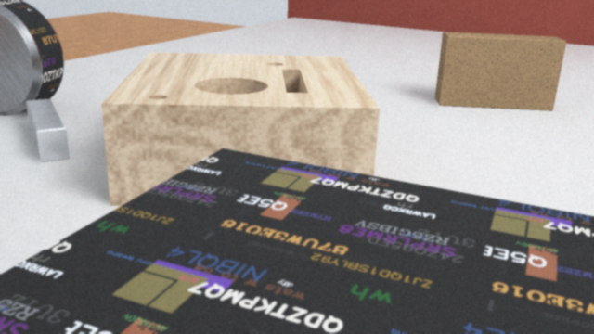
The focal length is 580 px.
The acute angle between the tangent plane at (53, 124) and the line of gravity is 89°.
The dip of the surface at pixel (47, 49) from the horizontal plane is 78°.
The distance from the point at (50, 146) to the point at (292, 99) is 15.9 centimeters.
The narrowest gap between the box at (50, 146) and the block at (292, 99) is 4.0 centimeters.
